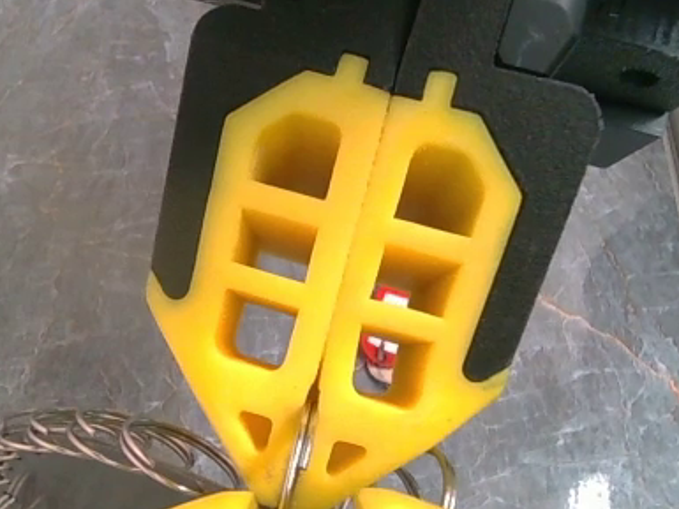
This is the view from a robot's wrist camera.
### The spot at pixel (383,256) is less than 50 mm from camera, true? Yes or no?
No

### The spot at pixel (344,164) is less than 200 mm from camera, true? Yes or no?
Yes

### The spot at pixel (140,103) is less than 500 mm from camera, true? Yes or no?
Yes

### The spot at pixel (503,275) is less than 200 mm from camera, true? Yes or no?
Yes

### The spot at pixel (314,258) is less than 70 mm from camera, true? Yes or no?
No

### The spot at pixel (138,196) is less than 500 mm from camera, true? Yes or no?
Yes

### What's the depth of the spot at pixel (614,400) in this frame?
284 mm

